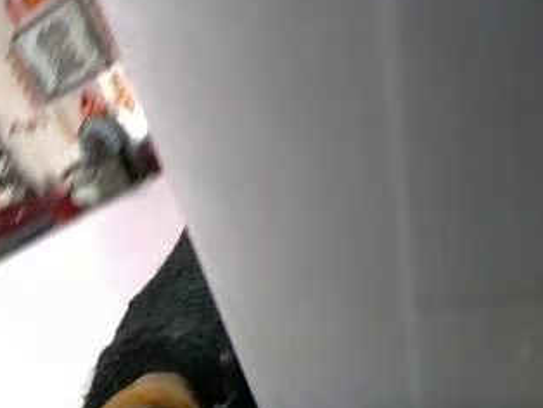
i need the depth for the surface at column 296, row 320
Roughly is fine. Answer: around 63 millimetres
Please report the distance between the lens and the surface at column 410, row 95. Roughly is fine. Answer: around 45 millimetres
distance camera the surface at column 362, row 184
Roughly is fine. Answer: around 50 millimetres
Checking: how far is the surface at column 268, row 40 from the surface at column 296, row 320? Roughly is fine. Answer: around 28 millimetres
